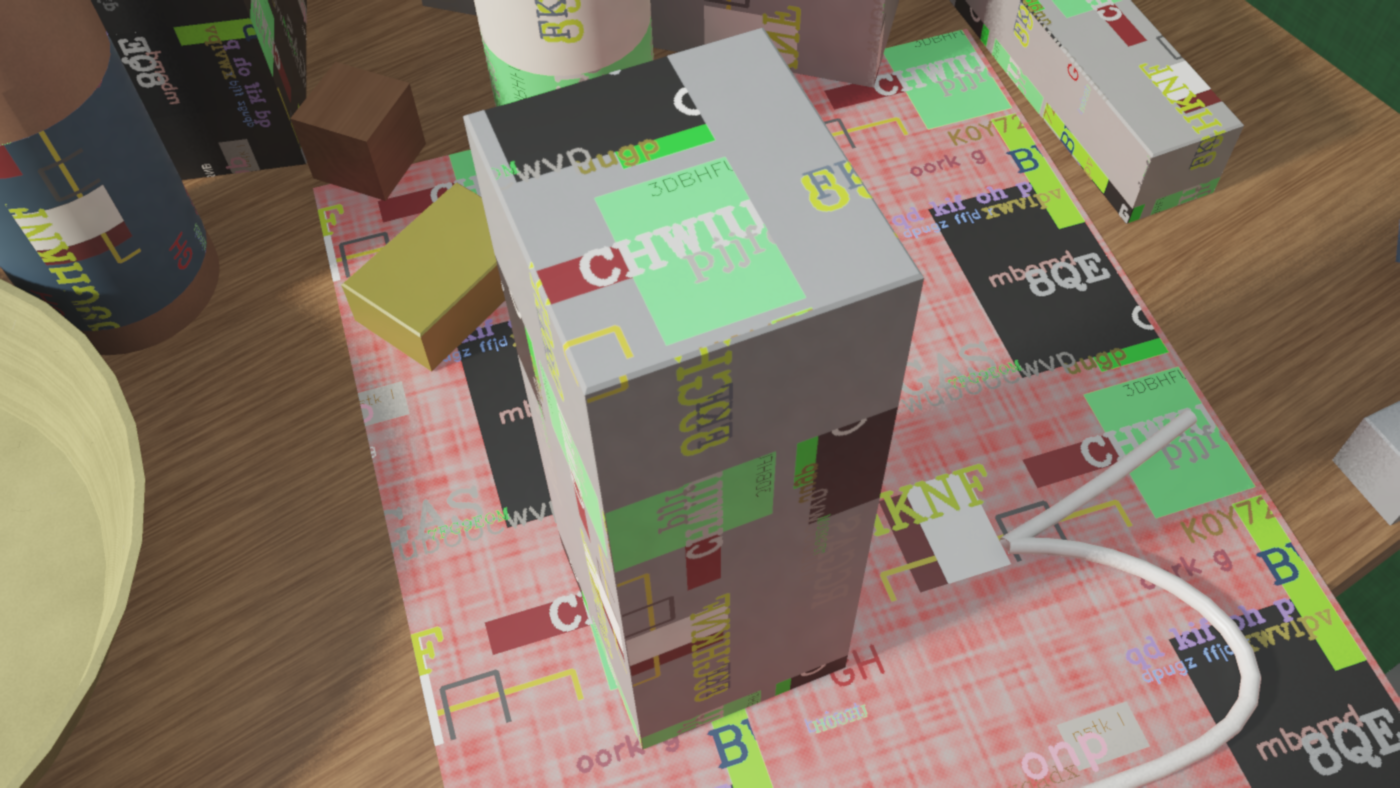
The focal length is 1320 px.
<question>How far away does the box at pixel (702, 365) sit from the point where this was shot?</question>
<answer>About 23.7 cm.</answer>
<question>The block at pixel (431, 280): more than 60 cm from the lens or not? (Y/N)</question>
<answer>N.</answer>
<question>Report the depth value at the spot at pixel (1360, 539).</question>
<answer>About 42.4 cm.</answer>
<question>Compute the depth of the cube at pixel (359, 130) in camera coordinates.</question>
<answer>About 48.7 cm.</answer>
